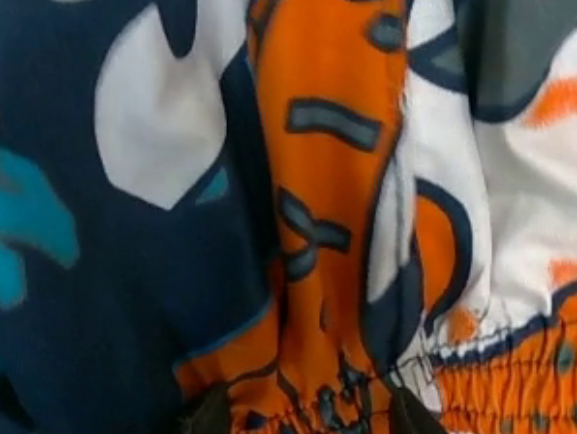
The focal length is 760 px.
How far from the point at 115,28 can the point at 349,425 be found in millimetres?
84

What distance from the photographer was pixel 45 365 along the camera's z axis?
0.134m

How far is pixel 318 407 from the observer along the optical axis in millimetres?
147

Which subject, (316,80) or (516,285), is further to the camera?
(516,285)

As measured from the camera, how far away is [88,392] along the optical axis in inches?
5.44

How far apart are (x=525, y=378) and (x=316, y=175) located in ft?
0.199

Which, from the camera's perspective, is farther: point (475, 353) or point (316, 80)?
point (475, 353)

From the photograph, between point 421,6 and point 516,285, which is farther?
point 516,285

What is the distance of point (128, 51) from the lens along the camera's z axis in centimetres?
11.8

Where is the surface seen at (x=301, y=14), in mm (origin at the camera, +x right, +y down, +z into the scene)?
(2, -29, 116)

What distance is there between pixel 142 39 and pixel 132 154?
0.059ft

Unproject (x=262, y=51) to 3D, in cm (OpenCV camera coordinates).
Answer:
(-0.4, -2.4, 11.9)

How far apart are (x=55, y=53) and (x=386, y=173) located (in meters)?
0.054

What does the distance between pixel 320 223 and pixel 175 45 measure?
0.037m

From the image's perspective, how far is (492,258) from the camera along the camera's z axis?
0.139 m

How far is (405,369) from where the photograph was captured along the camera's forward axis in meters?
0.143

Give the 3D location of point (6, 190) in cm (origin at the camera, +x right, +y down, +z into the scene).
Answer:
(-4.4, -0.4, 12.4)

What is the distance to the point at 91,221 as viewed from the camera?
0.128 m

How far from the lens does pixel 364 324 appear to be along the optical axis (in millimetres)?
137

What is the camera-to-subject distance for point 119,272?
13.2 centimetres

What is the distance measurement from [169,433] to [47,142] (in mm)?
49
